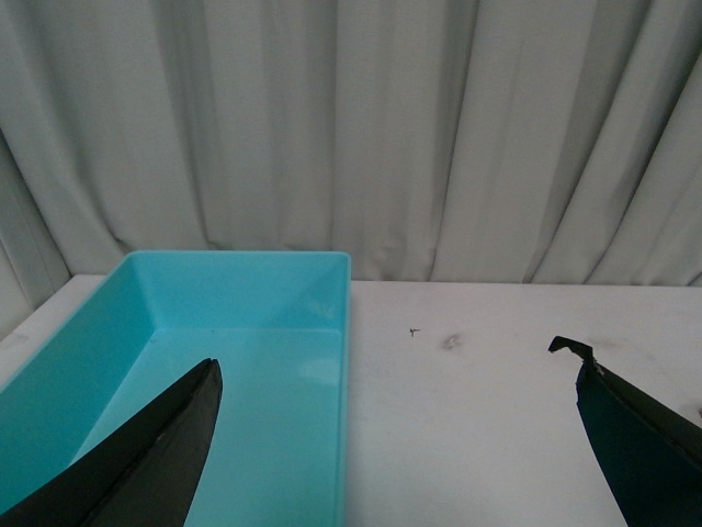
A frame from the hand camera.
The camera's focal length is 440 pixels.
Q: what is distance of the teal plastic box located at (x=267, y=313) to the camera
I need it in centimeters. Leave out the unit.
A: 50.2
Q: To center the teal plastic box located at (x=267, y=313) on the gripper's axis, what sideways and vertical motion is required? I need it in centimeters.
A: left 10.4, then down 22.5
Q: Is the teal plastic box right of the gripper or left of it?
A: left
